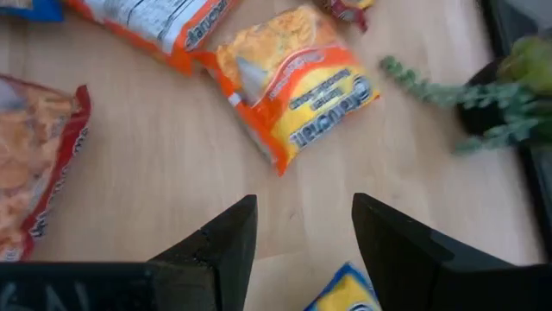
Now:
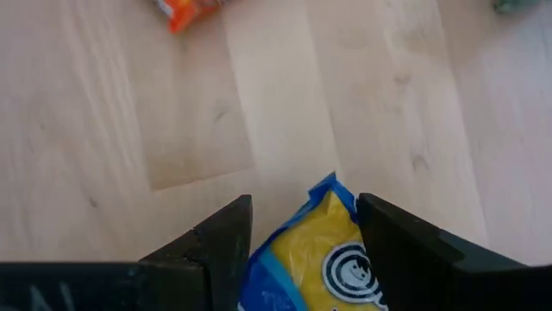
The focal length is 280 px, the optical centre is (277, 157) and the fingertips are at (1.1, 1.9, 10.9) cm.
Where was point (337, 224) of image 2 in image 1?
[354, 291]
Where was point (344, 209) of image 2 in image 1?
[358, 283]
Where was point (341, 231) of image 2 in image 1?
[357, 296]
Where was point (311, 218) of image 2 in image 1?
[337, 289]
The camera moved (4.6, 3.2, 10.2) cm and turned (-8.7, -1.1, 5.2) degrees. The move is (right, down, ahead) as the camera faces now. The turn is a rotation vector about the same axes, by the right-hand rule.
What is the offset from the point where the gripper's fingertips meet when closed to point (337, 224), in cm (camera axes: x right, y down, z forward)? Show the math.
In image 1: (354, 291)
Lens distortion: small, but there's too little parallax to triangulate reliably
Estimated depth ≈ 9.5 cm
Right of the camera = (x − centre x) × depth ÷ focal length = (337 − 277) × 9.5 ÷ 280 = 2.0 cm
Down from the camera = (y − centre y) × depth ÷ focal length = (224 − 157) × 9.5 ÷ 280 = 2.3 cm
Offset = (right, down, depth) − fingertips = (2.0, 2.3, 9.5) − (1.1, 1.9, 10.9) = (0.9, 0.4, -1.4) cm
Between the fingers? yes
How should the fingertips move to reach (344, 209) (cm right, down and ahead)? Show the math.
In image 1: (358, 283)
Lens distortion: small, but there's too little parallax to triangulate reliably
Estimated depth ≈ 9.7 cm
Right of the camera = (x − centre x) × depth ÷ focal length = (344 − 277) × 9.7 ÷ 280 = 2.3 cm
Down from the camera = (y − centre y) × depth ÷ focal length = (209 − 157) × 9.7 ÷ 280 = 1.8 cm
Offset = (right, down, depth) − fingertips = (2.3, 1.8, 9.7) − (1.1, 1.9, 10.9) = (1.2, -0.1, -1.2) cm
Between the fingers? yes
